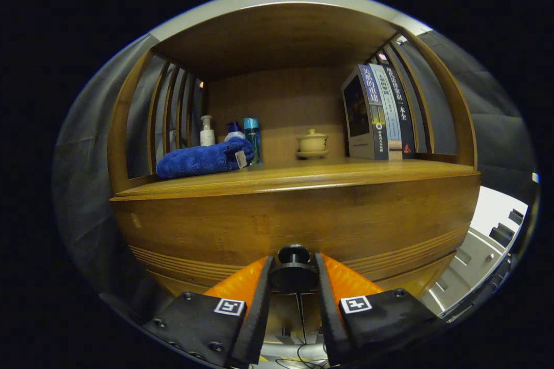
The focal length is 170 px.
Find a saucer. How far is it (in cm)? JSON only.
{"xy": [311, 154], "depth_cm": 40.4}
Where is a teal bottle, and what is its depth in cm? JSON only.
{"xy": [251, 127], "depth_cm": 41.0}
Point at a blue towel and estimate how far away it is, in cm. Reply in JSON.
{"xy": [197, 160], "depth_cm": 24.4}
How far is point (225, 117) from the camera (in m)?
0.460
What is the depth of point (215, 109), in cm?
45.2
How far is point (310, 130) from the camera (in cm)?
40.4
